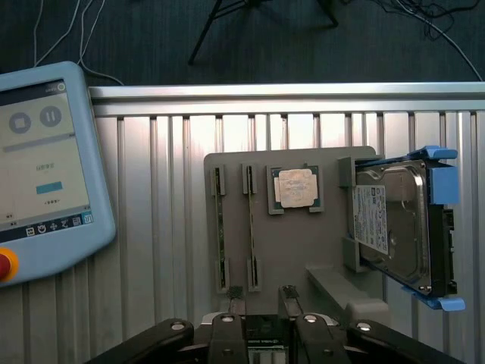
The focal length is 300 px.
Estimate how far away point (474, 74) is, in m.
1.220
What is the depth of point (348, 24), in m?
1.205
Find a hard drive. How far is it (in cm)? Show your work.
Pixel: (413, 252)
Endpoints: (400, 161), (407, 285)
Apparent size = √((407 - 400)² + (285 - 161)²) = 124 px
True size ≈ 10.0 cm
Distance from the camera = focal length · true size / apparent size = 300 · 10.0 / 124 = 24.2 cm
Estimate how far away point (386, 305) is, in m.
0.224
